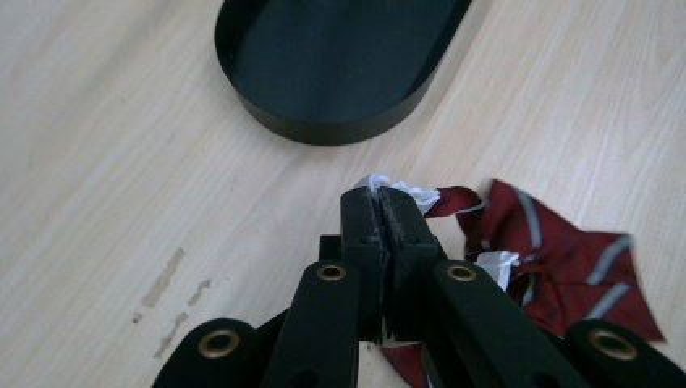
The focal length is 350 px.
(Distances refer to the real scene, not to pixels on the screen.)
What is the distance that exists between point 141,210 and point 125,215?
1.1 centimetres

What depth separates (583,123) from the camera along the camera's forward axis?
234mm

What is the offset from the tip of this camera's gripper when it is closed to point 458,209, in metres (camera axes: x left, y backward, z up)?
(-0.061, -0.100, -0.003)

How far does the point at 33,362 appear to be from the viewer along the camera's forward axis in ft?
0.66

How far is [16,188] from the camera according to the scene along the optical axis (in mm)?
236

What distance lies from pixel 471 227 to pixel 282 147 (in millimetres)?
132

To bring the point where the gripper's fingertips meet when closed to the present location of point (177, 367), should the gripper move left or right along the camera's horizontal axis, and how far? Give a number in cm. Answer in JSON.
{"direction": "left", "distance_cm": 3.5}

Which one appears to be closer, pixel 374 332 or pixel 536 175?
pixel 374 332

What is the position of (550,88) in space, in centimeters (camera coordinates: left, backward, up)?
(-14.7, -24.3, 7.4)

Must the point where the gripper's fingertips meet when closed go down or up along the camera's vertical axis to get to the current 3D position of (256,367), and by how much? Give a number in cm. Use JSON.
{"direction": "down", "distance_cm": 2.1}

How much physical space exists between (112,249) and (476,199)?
0.23m

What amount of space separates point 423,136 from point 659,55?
0.18 meters

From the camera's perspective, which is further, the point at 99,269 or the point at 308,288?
the point at 99,269

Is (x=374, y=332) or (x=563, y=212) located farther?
(x=563, y=212)

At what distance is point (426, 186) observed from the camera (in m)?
0.23

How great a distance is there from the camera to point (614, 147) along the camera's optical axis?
0.23 meters

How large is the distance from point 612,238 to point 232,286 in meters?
0.23

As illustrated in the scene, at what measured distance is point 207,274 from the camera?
0.701 ft

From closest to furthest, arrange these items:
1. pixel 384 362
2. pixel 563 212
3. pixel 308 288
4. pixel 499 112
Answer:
pixel 308 288 < pixel 384 362 < pixel 563 212 < pixel 499 112

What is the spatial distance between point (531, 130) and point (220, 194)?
0.21 meters

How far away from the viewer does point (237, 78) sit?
0.25 meters

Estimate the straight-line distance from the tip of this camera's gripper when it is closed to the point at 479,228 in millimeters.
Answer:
124

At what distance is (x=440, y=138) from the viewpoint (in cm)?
23.5

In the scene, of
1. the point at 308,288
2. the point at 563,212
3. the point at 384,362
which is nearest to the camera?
the point at 308,288

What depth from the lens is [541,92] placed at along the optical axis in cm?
24.2

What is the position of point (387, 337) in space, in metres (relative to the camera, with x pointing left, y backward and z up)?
(-0.011, -0.085, -0.035)

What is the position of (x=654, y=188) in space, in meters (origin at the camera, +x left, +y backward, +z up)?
(-0.197, -0.218, 0.003)
